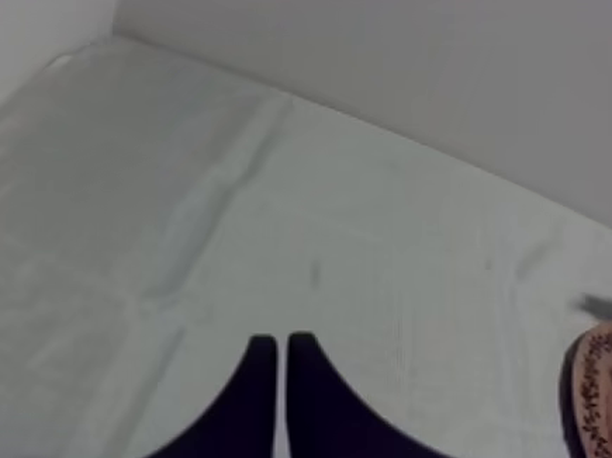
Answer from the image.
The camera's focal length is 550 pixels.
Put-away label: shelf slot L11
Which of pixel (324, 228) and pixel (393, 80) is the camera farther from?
Pixel (393, 80)
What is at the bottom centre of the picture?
Dark gripper fingers
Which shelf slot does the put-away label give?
The label gives shelf slot L11.
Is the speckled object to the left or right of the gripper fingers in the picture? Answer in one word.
Right
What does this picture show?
A dim view from a gripper camera shows a mostly bare, pale, creased surface with dark gripper fingers at the bottom and part of a round, reddish-brown speckled object at the right edge.
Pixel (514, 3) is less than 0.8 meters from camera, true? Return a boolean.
True
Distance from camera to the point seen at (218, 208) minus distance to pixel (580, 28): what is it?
-0.082 meters
